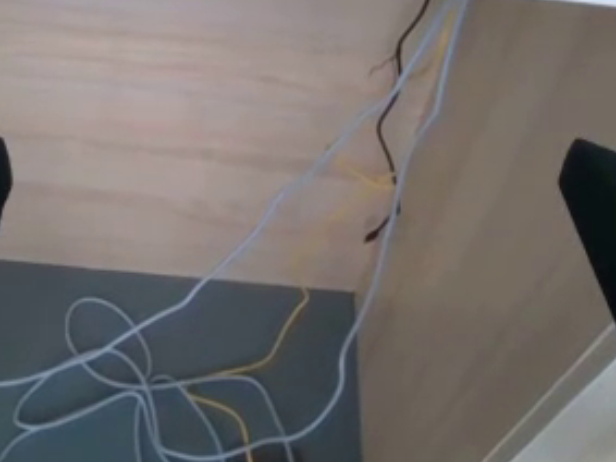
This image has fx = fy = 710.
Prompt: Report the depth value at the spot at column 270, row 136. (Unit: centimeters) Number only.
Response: 101.5

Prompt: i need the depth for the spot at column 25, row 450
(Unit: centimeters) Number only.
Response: 108.5

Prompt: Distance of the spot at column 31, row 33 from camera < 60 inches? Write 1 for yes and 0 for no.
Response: 1

